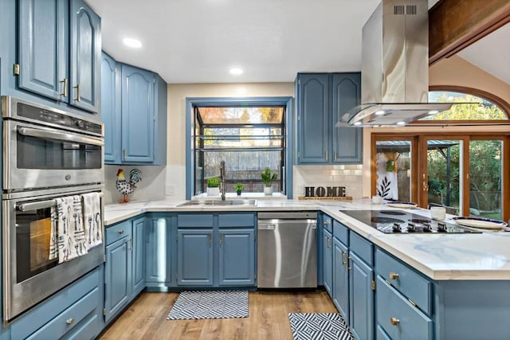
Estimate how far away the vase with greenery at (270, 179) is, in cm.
372.5
